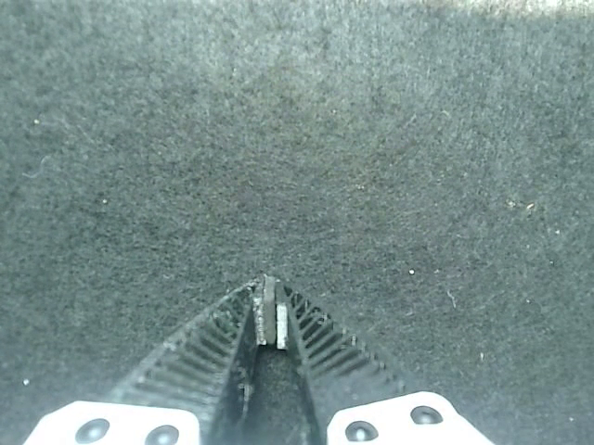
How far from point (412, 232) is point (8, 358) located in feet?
0.412

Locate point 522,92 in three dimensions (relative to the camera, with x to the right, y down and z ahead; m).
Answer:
(0.063, -0.038, 0.122)

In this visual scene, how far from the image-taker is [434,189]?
0.123 meters

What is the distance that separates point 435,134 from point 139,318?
0.103 m

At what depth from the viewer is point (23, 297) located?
12.4cm

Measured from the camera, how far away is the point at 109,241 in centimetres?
12.2

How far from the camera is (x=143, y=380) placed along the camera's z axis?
9.2 cm

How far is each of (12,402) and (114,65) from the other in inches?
4.09

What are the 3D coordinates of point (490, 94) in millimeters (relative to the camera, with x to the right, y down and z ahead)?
(53, -37, 122)

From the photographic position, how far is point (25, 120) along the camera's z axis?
117mm

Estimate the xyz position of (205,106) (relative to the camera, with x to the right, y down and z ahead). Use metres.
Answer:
(-0.029, -0.033, 0.118)

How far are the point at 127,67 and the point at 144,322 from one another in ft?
0.242

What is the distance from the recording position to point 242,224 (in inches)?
4.75

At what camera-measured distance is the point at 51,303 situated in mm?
124

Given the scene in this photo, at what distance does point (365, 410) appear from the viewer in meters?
0.084

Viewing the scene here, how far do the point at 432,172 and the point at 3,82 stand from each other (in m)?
0.124

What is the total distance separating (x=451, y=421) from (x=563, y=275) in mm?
71

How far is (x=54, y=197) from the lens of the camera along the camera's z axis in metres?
0.121
